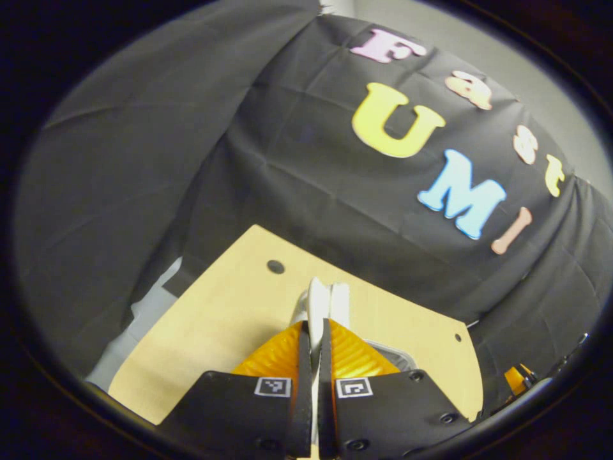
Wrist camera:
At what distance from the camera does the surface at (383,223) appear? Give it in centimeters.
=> 85.6 cm.
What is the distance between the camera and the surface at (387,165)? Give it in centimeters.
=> 76.1 cm.
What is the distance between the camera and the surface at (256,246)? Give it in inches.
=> 26.3 in.
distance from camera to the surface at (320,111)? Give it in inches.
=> 28.8 in.
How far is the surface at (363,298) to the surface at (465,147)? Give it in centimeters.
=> 87.1 cm.
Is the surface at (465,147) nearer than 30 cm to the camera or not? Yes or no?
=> No.
